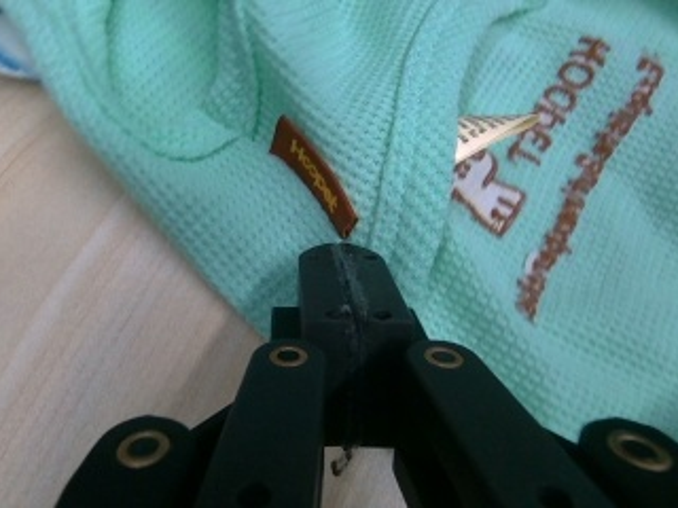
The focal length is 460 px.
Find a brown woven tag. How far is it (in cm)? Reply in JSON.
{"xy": [291, 147], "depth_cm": 10.3}
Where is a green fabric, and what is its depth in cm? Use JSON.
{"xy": [176, 75], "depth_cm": 10.6}
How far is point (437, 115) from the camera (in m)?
0.105
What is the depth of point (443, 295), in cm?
9.8
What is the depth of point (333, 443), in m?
0.080
